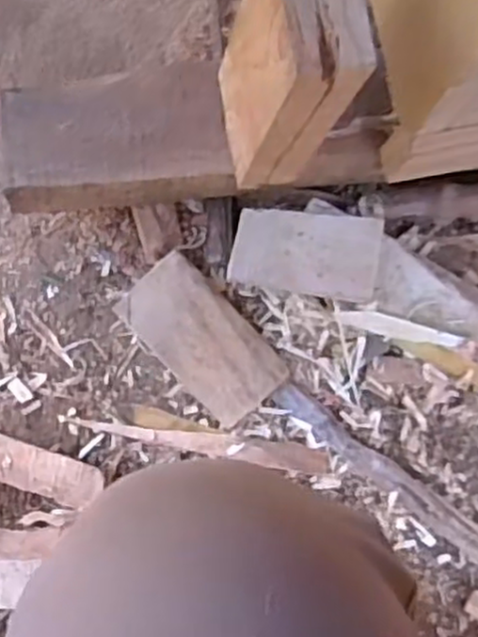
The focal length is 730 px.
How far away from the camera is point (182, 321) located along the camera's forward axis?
0.75 m

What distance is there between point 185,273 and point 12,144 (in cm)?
21.0

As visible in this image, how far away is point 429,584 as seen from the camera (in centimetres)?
74.4

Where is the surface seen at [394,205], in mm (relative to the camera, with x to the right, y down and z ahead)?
(158, -114, 817)

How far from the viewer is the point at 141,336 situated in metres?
0.75

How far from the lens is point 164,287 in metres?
0.76

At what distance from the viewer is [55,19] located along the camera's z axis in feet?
2.77

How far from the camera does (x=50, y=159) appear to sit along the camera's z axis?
708 mm

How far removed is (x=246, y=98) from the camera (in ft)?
2.19

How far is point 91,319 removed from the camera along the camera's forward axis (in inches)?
30.68

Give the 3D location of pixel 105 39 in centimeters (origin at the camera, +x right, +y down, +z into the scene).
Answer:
(-15.5, -30.9, 84.8)

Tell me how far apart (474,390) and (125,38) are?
542 mm

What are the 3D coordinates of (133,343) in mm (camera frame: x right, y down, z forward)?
(-116, 29, 773)

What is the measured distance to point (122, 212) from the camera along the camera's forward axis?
79.2 cm
